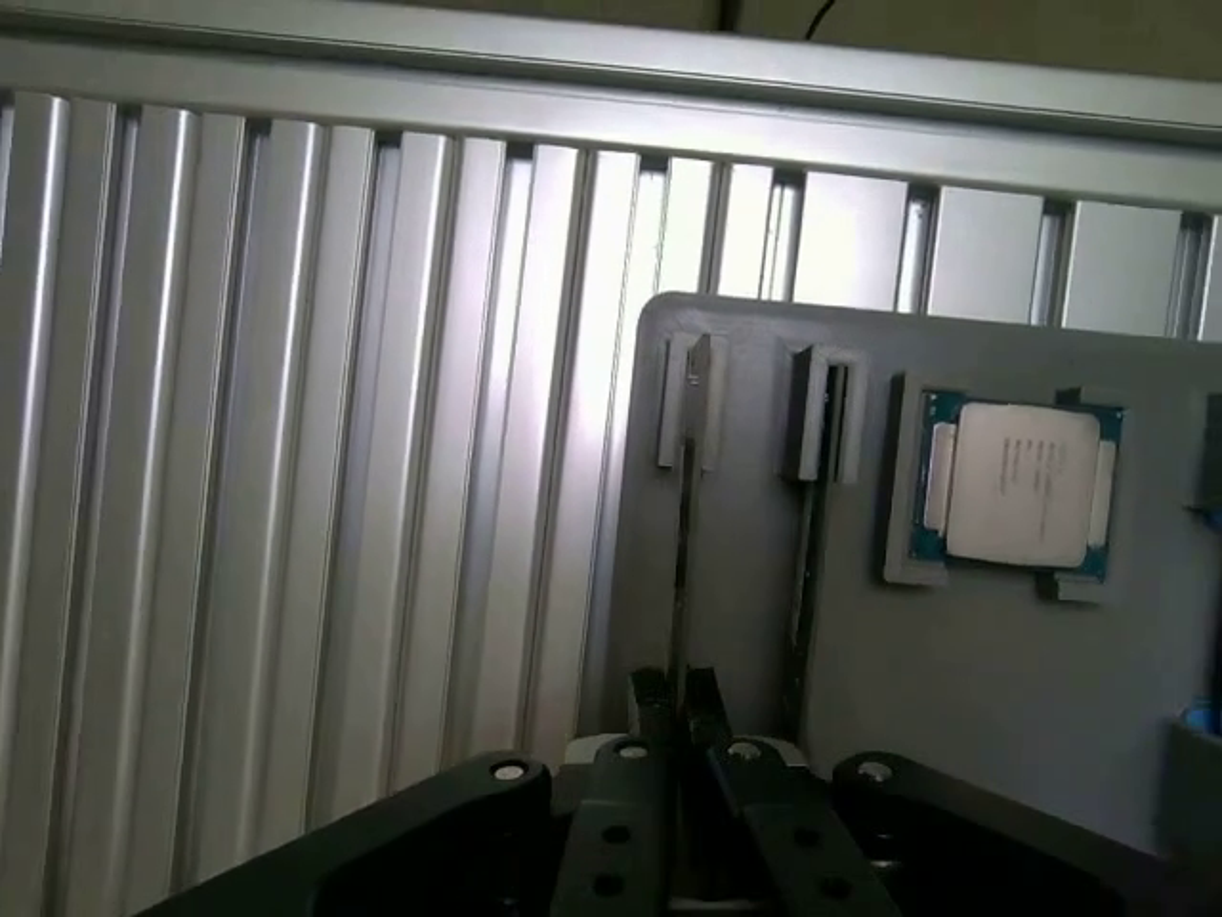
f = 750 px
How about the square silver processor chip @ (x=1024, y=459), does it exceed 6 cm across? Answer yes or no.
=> No
